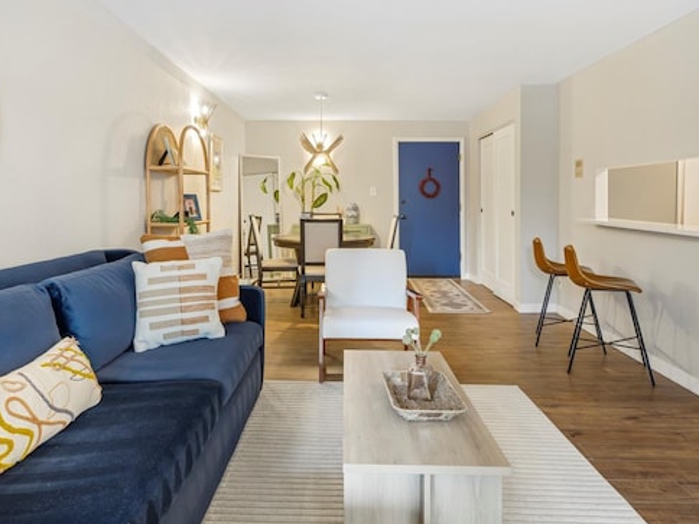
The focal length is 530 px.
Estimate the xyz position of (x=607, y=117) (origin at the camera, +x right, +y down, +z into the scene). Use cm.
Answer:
(198, -111, 421)

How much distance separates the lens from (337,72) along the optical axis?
15.1ft

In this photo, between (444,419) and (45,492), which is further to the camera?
(444,419)

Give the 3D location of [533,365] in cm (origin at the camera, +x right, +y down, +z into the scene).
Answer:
(123, 70, 364)

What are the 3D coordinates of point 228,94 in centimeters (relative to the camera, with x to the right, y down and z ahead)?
(-129, -178, 550)

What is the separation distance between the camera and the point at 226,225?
243 inches

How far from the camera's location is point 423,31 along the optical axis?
11.7 ft

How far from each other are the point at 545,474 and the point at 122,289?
1911mm

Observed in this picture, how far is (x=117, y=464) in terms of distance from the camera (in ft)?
4.18

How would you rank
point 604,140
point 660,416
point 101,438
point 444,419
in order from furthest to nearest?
point 604,140
point 660,416
point 444,419
point 101,438

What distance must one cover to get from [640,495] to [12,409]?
214cm

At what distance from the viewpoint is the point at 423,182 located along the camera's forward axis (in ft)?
24.6

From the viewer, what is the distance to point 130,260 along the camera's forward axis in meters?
2.52

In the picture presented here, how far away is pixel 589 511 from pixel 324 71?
149 inches

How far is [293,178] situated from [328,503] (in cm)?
562

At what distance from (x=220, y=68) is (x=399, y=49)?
5.04 ft

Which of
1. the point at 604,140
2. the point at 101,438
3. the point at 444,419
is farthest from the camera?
the point at 604,140

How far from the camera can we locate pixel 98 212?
296cm

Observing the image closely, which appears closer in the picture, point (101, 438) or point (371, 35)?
point (101, 438)

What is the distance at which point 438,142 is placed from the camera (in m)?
7.46

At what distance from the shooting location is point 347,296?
11.8 feet

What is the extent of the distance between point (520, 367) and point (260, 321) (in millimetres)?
1822

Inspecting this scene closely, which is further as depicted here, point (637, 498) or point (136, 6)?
point (136, 6)
